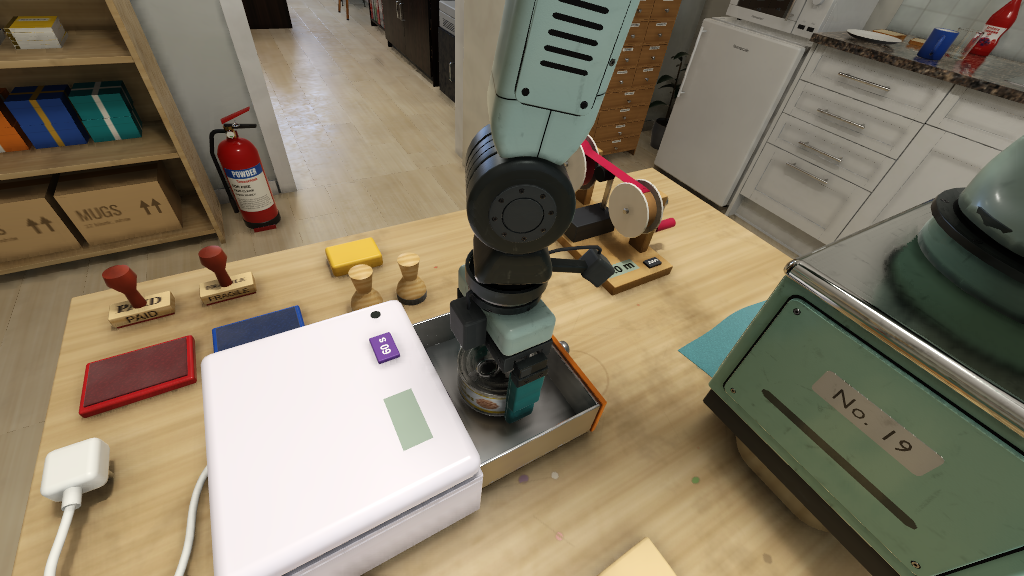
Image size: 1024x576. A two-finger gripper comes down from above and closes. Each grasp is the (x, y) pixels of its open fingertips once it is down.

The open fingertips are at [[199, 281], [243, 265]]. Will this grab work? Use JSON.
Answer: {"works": true}

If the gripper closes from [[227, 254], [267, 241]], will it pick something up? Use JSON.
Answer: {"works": false, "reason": "misses"}

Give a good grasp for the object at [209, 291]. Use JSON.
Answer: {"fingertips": [[197, 275], [242, 267]]}

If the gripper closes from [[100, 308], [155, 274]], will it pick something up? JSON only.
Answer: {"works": true}

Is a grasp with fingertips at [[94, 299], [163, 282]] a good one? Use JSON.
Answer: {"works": true}

